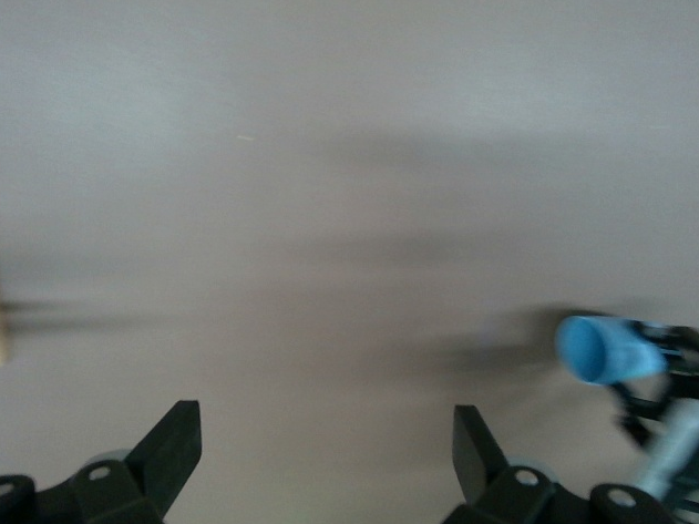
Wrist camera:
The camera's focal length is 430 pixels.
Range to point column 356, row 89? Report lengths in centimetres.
41.5 centimetres.
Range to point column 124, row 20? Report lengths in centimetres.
36.8 centimetres.
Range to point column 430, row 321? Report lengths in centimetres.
50.6 centimetres.
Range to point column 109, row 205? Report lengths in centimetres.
41.0 centimetres.
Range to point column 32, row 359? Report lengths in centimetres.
44.3 centimetres.
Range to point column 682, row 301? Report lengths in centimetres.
56.1 centimetres.
